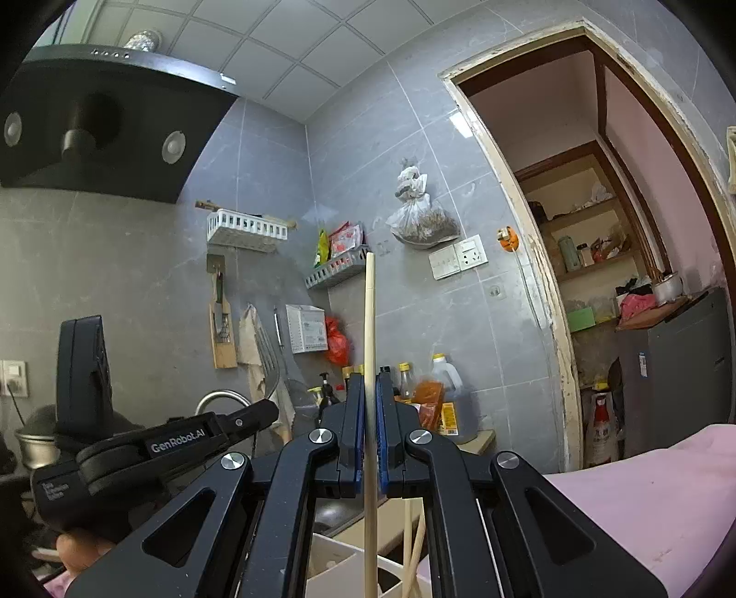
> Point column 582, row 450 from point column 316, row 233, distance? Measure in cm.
124.5 cm
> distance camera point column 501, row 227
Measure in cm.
69.7 cm
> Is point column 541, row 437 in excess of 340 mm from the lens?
Yes
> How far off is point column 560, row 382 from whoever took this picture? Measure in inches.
22.8 in
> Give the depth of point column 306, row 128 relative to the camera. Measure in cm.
131.2 cm
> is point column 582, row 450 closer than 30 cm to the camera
No
